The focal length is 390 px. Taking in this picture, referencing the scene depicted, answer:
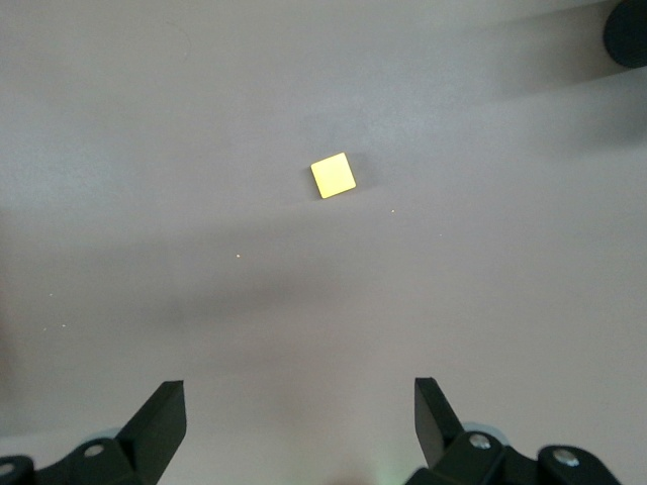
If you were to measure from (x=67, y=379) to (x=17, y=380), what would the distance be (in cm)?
8.4

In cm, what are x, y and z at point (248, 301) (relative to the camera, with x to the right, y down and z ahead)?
(-12.3, 9.1, 61.8)

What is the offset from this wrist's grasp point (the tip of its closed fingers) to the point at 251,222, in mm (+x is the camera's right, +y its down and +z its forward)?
(-103, -92, 430)

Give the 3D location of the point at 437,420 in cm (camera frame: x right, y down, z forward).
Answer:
(3.4, 5.4, 11.9)

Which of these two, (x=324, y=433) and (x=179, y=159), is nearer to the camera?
(x=179, y=159)

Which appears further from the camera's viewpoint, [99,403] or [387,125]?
[99,403]

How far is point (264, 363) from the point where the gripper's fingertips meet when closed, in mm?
501

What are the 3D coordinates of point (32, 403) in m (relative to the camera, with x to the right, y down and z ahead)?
(-0.499, 0.272, 0.659)

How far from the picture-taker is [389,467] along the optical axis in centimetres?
67.2

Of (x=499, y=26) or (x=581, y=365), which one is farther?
(x=581, y=365)

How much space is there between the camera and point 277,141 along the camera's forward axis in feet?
1.872

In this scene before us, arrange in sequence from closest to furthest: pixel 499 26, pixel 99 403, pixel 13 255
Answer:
pixel 499 26 → pixel 13 255 → pixel 99 403

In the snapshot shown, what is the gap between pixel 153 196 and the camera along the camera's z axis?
23.17 inches

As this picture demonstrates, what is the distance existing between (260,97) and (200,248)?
242 mm

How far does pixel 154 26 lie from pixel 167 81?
2.90 inches

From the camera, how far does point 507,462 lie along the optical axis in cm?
10.0

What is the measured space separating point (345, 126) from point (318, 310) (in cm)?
28.3

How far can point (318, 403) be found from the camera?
2.134 feet

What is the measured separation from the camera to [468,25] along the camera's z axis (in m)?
0.536

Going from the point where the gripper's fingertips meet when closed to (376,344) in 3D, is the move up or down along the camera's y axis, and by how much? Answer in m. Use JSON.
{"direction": "down", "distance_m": 0.101}

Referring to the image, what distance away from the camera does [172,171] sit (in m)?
0.581

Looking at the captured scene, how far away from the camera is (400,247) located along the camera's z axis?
598 mm

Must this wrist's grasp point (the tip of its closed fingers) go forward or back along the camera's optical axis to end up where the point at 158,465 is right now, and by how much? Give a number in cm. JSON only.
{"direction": "back", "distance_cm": 4.1}

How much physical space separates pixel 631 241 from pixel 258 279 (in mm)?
573

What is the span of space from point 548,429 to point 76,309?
0.805 metres

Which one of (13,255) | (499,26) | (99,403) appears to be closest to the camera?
(499,26)

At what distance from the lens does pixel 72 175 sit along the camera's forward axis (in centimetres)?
58.4
